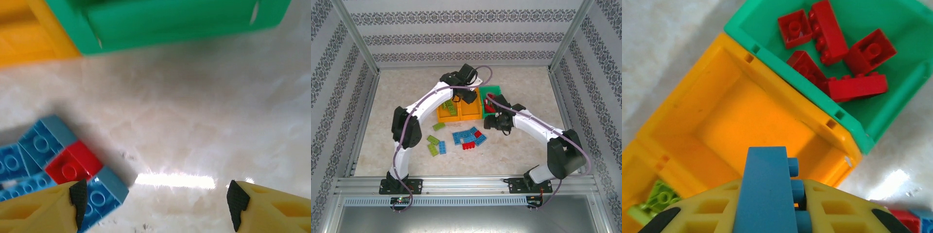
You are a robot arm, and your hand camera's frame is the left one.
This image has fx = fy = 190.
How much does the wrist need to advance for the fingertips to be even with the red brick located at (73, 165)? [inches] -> 2.1 in
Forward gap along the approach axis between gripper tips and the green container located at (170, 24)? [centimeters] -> 5.2 cm
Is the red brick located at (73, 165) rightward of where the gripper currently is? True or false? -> false
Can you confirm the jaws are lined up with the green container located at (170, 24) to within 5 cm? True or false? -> false
